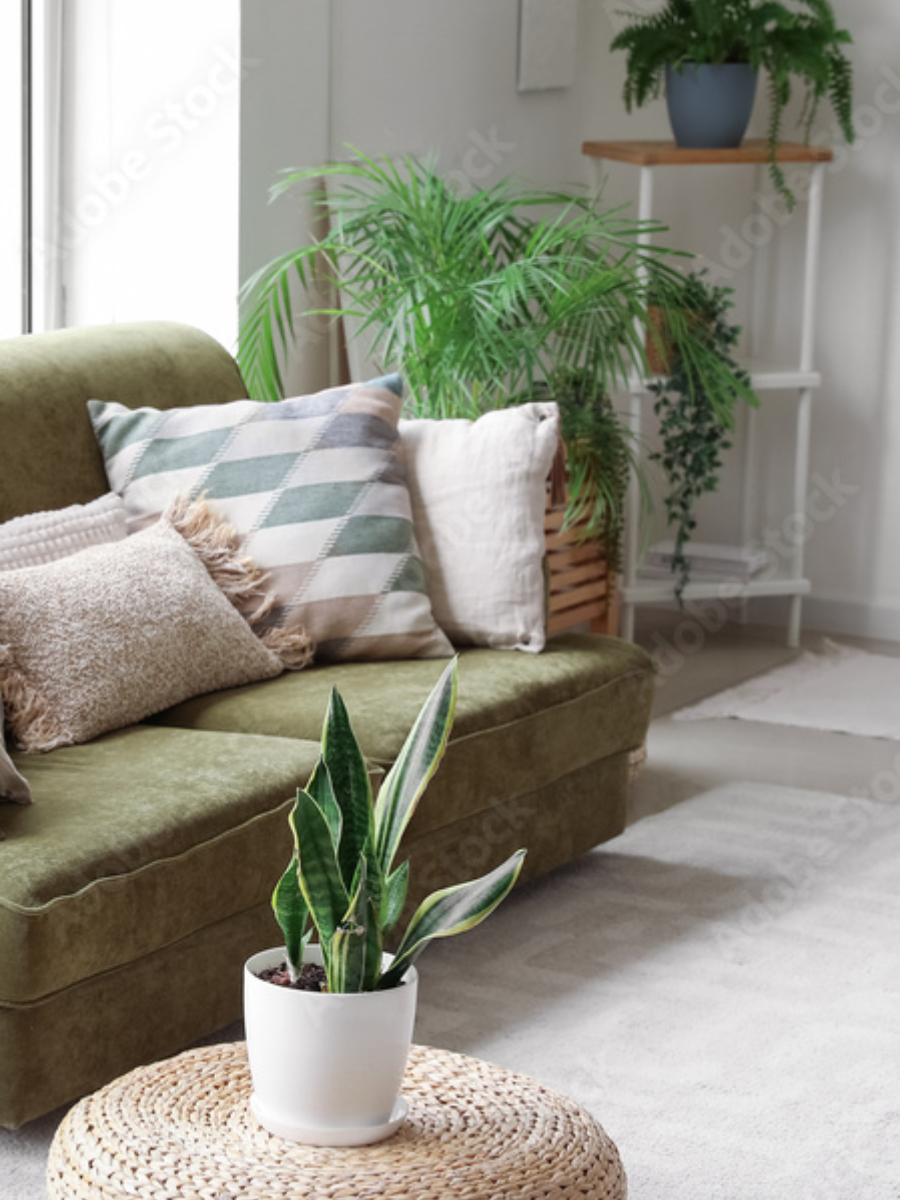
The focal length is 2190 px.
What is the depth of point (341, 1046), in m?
2.05
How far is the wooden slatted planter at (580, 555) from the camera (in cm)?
466.8
